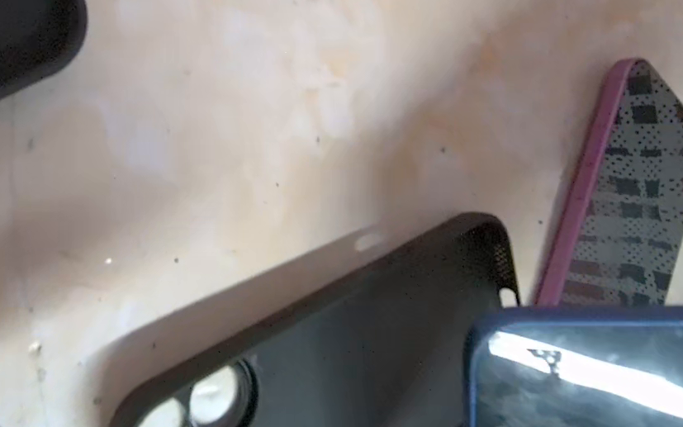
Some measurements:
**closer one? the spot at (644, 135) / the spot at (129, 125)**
The spot at (129, 125)

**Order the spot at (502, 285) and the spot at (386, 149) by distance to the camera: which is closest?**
The spot at (386, 149)

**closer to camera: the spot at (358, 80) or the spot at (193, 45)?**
The spot at (193, 45)

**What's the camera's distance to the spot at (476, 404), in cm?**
16 cm

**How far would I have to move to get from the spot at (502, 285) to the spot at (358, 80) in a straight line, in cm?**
9 cm

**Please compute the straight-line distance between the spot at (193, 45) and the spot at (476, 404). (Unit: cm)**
11 cm

